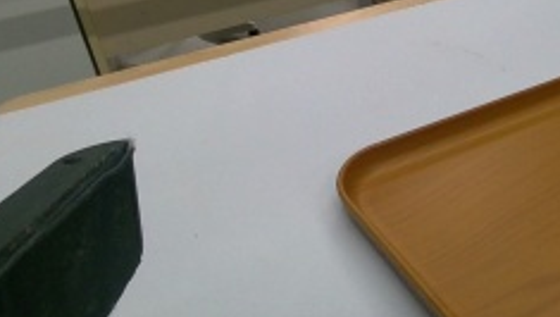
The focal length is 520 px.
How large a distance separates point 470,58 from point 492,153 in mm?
132

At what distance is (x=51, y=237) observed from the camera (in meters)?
0.07

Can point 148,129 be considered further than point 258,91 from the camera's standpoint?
No

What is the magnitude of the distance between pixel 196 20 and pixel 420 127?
125.6 centimetres

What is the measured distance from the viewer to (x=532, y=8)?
1.431ft

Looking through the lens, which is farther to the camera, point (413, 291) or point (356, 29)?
point (356, 29)

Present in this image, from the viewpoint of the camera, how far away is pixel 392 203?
0.793 ft

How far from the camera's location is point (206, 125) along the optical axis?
34.9cm

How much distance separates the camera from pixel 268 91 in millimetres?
377

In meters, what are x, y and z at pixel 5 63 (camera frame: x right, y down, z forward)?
(-0.664, -0.234, 1.299)

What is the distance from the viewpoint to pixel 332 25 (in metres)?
0.55

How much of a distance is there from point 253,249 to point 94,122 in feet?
0.65

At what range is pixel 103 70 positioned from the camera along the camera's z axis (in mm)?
1413

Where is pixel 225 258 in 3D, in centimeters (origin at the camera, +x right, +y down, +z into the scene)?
(-2.4, 4.4, 23.5)

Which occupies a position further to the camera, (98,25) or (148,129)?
(98,25)

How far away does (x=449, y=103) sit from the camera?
0.32m

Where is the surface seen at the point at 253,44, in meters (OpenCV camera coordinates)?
(-0.026, -0.117, 0.528)

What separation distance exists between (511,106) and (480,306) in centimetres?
14.2

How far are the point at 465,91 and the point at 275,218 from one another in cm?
16.2

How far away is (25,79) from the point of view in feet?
4.36

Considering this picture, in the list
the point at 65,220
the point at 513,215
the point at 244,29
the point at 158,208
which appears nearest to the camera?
the point at 65,220

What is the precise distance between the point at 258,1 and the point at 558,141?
129.7 centimetres

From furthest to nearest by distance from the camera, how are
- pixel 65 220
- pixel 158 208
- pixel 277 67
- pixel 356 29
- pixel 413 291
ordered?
pixel 356 29 > pixel 277 67 > pixel 158 208 > pixel 413 291 > pixel 65 220
